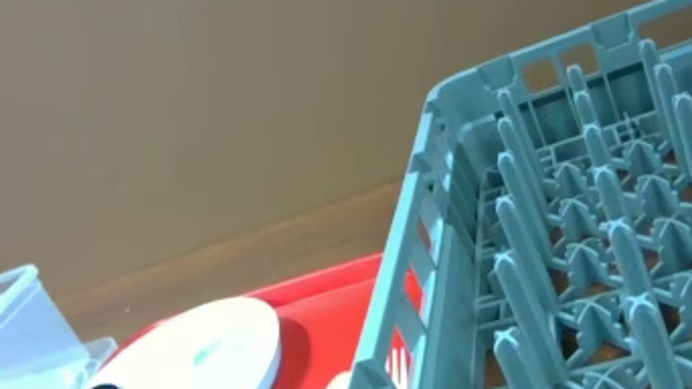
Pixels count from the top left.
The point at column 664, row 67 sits 18.6 inches from the camera.
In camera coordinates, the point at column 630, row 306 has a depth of 9.1 inches.
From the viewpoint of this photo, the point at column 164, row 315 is 25.4 inches away.
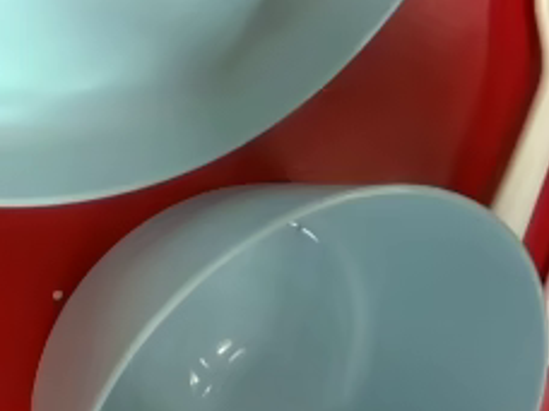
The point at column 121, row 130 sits 6.1 inches from the camera.
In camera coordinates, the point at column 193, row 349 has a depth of 7.5 inches.
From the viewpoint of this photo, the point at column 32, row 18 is 5.7 inches away.
